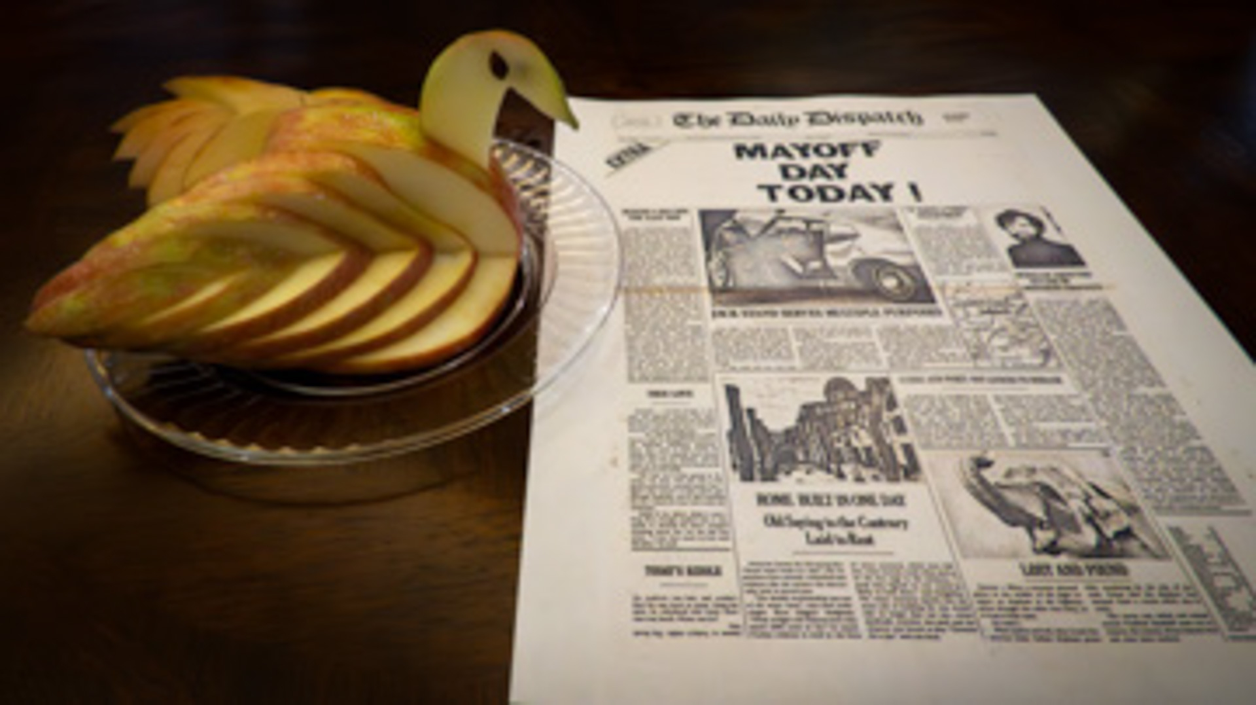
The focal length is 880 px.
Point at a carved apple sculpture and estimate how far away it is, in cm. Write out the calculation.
Location: (313, 220)
Opposite edges: (34, 307), (573, 126)
Size in pixels = sqrt((573 - 34)^2 + (307 - 126)^2) = 569 px
Physical size: about 14.7 cm
Distance = focal length * physical size / size in pixels = 880 * 14.7 / 569 = 22.7 cm
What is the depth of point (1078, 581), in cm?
20.3
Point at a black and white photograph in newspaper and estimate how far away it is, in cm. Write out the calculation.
Location: (810, 258)
Opposite edges: (705, 250), (924, 270)
Size in pixels = sqrt((924 - 705)^2 + (270 - 250)^2) = 220 px
Physical size: about 6.9 cm
Distance = focal length * physical size / size in pixels = 880 * 6.9 / 220 = 27.6 cm
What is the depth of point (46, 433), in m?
0.227
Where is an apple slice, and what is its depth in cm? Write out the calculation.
Location: (339, 308)
Opposite edges: (216, 359), (430, 258)
Size in pixels = sqrt((430 - 216)^2 + (359 - 258)^2) = 237 px
Physical size: about 6.1 cm
Distance = focal length * physical size / size in pixels = 880 * 6.1 / 237 = 22.6 cm
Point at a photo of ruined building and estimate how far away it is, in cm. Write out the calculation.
Location: (825, 438)
Opposite edges: (727, 438), (906, 435)
Size in pixels = sqrt((906 - 727)^2 + (438 - 435)^2) = 179 px
Physical size: about 4.6 cm
Distance = focal length * physical size / size in pixels = 880 * 4.6 / 179 = 22.6 cm
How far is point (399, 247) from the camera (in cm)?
24.2
